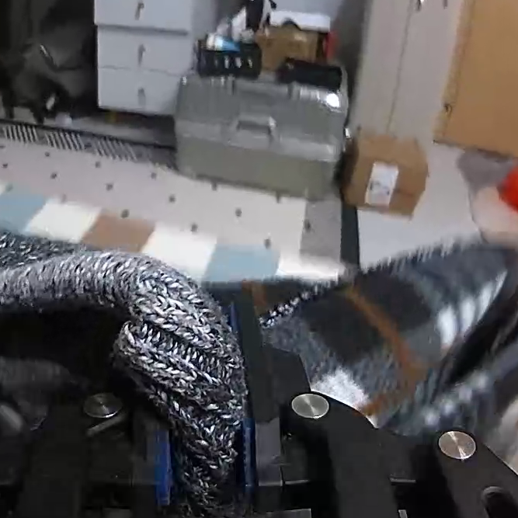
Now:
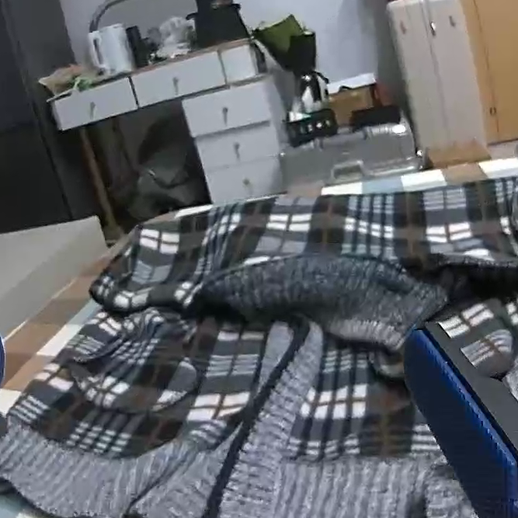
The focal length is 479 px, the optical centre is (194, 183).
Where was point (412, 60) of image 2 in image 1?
[381, 24]
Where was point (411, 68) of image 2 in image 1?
[376, 33]
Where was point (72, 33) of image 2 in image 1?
out of view
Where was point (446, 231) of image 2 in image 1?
hidden
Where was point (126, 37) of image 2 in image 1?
out of view
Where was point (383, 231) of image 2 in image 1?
hidden
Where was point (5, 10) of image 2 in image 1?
out of view
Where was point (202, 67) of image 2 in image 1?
out of view
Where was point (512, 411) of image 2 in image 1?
on the gripper
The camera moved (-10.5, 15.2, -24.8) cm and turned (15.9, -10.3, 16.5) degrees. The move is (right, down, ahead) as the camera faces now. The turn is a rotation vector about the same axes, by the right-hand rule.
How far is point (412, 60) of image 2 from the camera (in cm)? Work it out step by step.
Same point in image 1: (381, 24)
Lens distortion: too large to triangulate
Depth: about 149.2 cm
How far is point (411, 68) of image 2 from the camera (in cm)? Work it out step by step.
Same point in image 1: (376, 33)
Lens distortion: too large to triangulate
Depth: about 150.3 cm
